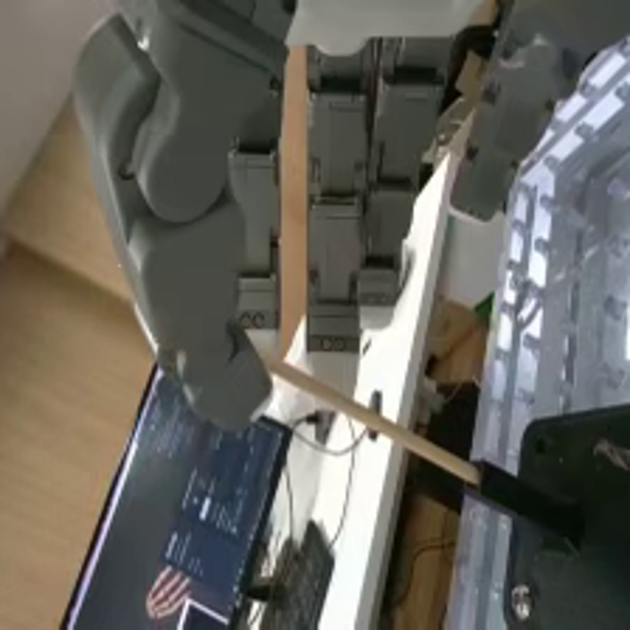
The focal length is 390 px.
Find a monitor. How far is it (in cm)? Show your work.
Location: (192, 507)
Edge pixels: (108, 497), (254, 550)
Size in the image = sqrt((254 - 108)**2 + (550 - 497)**2) = 155 px
Real size ~ 31.5 cm
Depth = focal length * real size / size in the image = 390 * 31.5 / 155 = 79.3 cm
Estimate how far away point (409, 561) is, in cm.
182.0
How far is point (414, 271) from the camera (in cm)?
65.8
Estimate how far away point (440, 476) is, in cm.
87.3
